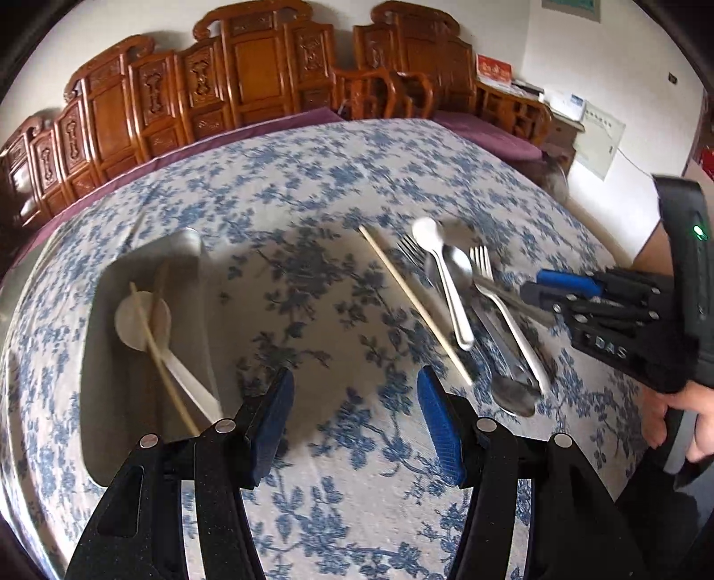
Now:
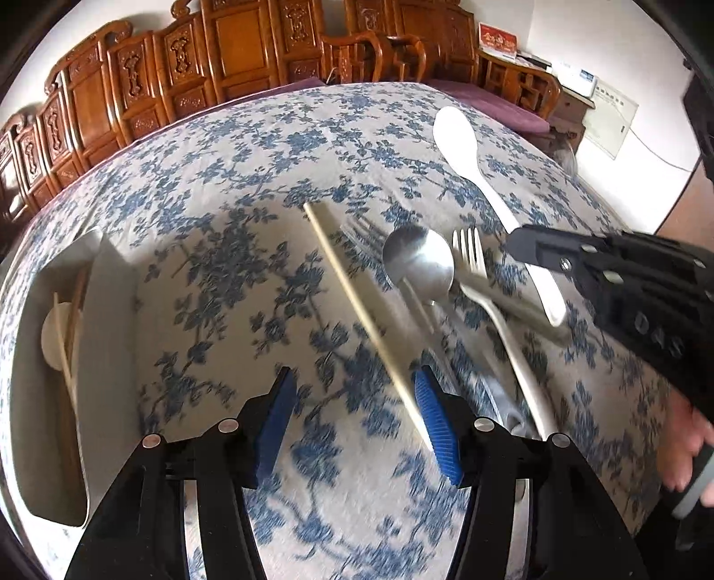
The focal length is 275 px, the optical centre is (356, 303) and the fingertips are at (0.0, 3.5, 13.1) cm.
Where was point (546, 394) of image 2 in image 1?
[539, 355]
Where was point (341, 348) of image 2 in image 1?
[404, 324]
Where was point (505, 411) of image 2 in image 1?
[512, 364]
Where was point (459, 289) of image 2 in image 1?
[475, 287]
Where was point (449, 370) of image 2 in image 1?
[473, 338]
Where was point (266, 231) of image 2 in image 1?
[333, 245]
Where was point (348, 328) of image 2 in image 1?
[407, 311]
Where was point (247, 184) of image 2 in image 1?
[306, 208]
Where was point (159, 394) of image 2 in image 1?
[259, 363]
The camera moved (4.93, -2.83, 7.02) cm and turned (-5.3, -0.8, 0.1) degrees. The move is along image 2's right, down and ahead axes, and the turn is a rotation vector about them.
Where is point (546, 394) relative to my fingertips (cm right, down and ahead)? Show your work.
In image 1: (539, 355)
Lens distortion: too large to triangulate
Estimated depth ≈ 13.0 cm
Right of the camera ≈ 11.5 cm
Down from the camera ≈ 5.5 cm
From the fingertips = (right, down, depth) − fingertips = (11.5, 5.5, 13.0) − (0.0, 3.5, 13.1) = (11.5, 2.0, -0.1) cm
Between the fingers? no
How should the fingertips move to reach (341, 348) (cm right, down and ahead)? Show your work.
In image 1: (404, 324)
Lens distortion: small
With the camera's turn undone = (404, 324) rotated by (5.3, 0.8, -0.1) degrees = (408, 298)
Disparity in x = 408 − 341 = 67 px
Pixels from centre = 408 − 356 = 52 px
Depth = (focal length × move right − pixels from centre × move ahead) / disparity = (275 × 4.93 − 52 × 7.02) / 67 = (1355.75 − 365.04) / 67 = 990.71 / 67 = 14.8 cm
Right of the camera = (x − centre x) × depth / focal length = (341 − 356) × 14.8 / 275 = -0.8 cm
Down from the camera = (y − centre y) × depth / focal length = (348 − 303) × 14.8 / 275 = 2.4 cm
From the fingertips = (right, down, depth) − fingertips = (-0.8, 2.4, 14.8) − (0.0, 3.5, 13.1) = (-0.8, -1.1, 1.7) cm
Between the fingers? no
